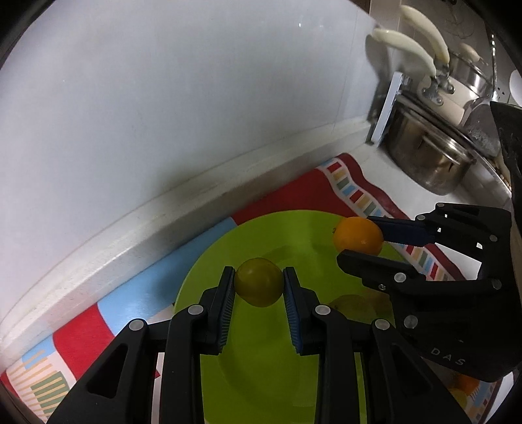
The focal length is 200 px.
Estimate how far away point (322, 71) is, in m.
0.16
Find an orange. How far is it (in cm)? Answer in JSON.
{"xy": [354, 233], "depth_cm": 12.4}
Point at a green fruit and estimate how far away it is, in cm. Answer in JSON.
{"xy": [354, 307], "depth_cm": 11.1}
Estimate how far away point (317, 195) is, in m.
0.22
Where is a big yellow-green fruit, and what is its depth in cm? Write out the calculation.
Location: (258, 280)
Edge pixels: (239, 266), (279, 296)
Span in pixels = √((279 − 239)² + (296 − 266)²) = 50 px
Real span ≈ 2.8 cm
Distance = focal length × real span / span in pixels = 200 × 2.8 / 50 = 11.2 cm
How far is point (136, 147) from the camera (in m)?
0.11
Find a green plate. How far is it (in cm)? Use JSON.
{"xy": [258, 382], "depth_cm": 11.3}
